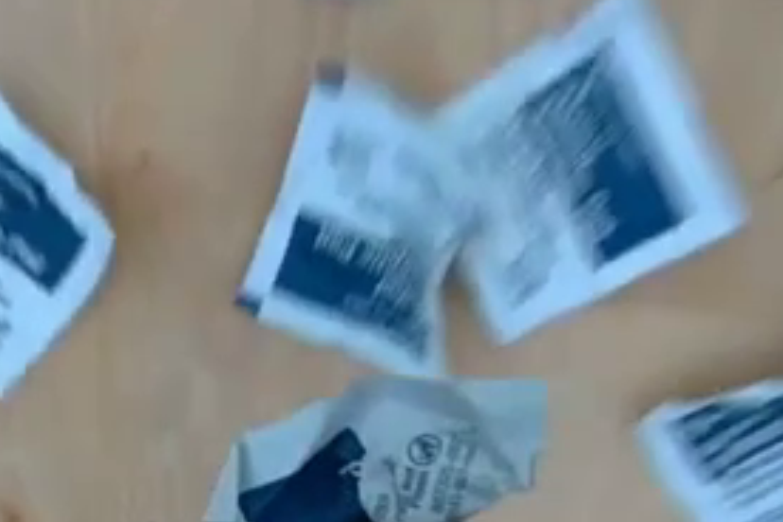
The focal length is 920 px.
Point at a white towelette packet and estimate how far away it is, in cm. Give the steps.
Position in the image: (577, 140)
Opposite edges: (517, 57), (626, 281)
Apparent size = √((626 − 517)² + (281 − 57)²) = 249 px
True size ≈ 4.7 cm
Distance from the camera = focal length × true size ÷ apparent size = 920 × 4.7 ÷ 249 = 17.4 cm
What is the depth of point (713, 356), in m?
0.179
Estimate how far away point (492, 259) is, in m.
0.175
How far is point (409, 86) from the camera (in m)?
0.166
